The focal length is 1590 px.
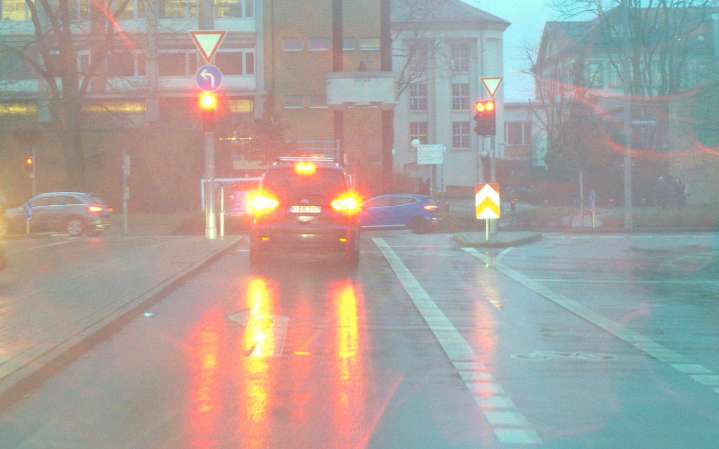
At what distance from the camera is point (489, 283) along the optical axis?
1368 inches

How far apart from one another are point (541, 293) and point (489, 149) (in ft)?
10.8

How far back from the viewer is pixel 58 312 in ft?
51.7

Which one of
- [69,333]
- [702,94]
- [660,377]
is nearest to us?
[69,333]

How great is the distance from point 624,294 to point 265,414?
819cm

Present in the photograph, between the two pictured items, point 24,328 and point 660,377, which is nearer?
point 24,328

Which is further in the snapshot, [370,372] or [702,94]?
[370,372]

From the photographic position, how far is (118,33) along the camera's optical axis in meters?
34.5

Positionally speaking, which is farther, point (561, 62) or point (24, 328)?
point (561, 62)

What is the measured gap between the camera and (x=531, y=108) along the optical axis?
113ft

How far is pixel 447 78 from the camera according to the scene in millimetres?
34685

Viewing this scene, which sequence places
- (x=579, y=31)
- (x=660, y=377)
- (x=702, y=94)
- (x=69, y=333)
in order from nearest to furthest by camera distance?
(x=69, y=333) → (x=702, y=94) → (x=660, y=377) → (x=579, y=31)

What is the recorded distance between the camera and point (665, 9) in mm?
34035

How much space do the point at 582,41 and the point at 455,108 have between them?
175 inches

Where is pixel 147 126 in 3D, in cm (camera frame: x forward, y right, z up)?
(3470, -464, 214)

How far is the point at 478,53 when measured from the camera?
34.6m

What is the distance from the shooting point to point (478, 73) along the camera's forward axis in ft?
114

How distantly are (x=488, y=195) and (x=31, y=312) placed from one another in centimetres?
1974

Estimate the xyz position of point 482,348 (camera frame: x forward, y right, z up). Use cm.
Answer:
(3467, 266, -267)

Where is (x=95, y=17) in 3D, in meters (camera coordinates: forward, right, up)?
(34.42, -5.73, 4.46)

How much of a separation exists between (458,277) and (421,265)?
0.83 meters

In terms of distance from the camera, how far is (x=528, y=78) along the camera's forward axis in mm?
37610

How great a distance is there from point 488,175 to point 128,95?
26.4 ft
